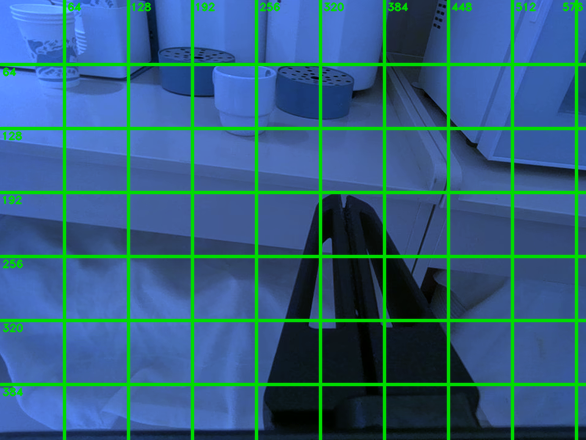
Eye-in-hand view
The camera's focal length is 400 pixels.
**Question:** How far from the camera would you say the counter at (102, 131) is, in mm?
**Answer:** 481 millimetres

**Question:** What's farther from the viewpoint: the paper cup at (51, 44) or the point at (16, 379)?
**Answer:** The point at (16, 379)

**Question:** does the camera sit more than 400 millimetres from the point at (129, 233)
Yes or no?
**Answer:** Yes

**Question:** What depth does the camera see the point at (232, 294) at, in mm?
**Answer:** 682 millimetres

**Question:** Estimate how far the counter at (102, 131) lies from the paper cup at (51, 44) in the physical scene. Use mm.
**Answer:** 185 millimetres

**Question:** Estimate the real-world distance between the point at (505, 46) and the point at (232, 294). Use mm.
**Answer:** 537 millimetres

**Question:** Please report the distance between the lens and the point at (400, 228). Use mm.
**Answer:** 459 millimetres

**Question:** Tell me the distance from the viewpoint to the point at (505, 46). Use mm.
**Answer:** 472 millimetres

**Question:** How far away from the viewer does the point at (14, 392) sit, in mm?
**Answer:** 706 millimetres

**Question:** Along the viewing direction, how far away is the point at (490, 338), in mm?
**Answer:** 661 millimetres

